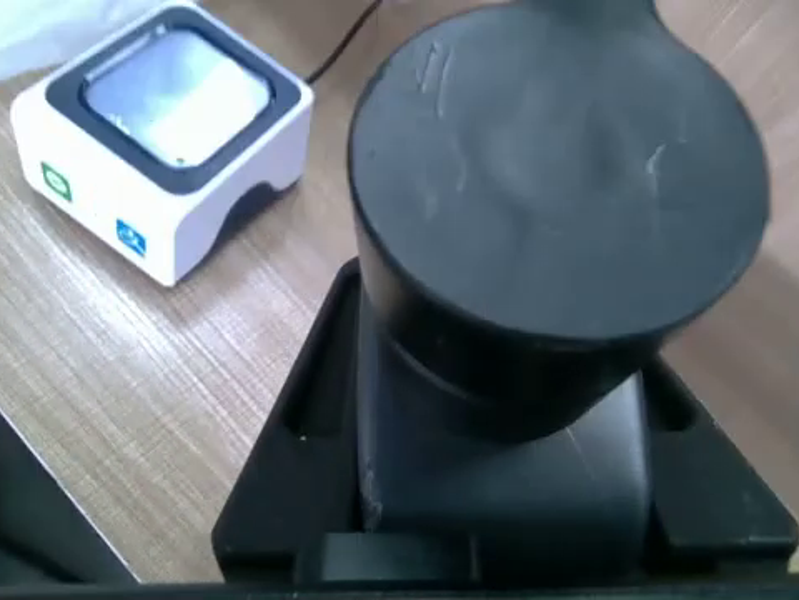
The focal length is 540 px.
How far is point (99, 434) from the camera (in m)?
0.233
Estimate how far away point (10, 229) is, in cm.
25.7
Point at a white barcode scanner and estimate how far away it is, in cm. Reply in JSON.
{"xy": [162, 125], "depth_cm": 25.1}
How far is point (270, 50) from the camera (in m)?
0.360
